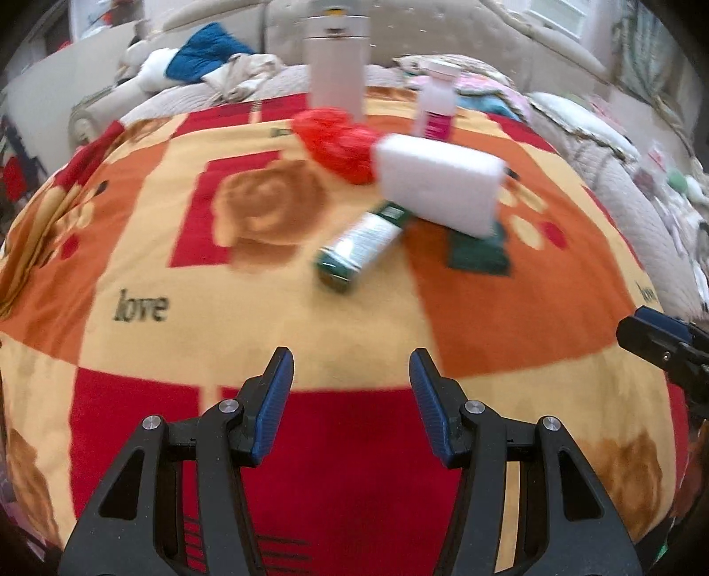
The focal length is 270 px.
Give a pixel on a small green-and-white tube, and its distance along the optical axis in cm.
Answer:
(361, 244), 16.1 cm

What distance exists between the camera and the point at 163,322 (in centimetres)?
15.0

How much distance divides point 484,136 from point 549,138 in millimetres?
870

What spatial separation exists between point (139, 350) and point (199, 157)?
23.2 centimetres

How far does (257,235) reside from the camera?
191 millimetres

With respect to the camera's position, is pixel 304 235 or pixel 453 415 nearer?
pixel 453 415

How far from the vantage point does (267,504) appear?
0.097 metres

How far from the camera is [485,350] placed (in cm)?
14.7

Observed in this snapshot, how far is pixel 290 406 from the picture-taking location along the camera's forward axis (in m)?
0.129

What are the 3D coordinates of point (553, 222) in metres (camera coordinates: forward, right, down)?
(0.216, 0.207, -0.068)

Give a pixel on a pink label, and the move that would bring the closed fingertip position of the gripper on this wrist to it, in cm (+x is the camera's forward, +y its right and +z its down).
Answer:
(438, 128), offset (13.6, 10.3, -22.3)

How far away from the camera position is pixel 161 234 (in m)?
0.192

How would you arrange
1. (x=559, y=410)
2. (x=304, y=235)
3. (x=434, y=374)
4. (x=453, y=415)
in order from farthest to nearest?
(x=304, y=235), (x=559, y=410), (x=434, y=374), (x=453, y=415)

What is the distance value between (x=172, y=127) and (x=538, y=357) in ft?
1.867

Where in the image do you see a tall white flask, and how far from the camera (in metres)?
(338, 75), 0.210 metres

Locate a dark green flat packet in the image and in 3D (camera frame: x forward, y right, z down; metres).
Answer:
(479, 255), at (0.179, 0.092, -0.024)

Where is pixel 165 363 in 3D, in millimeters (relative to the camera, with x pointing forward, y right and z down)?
(135, -114, 45)

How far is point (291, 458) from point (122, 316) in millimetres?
157

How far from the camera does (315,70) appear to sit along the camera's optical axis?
0.677 feet

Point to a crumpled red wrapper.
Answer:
(339, 142)

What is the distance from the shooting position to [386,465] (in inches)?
4.42

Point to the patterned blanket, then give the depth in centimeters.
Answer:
[146,275], 16.9 centimeters

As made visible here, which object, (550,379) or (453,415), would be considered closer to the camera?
(453,415)
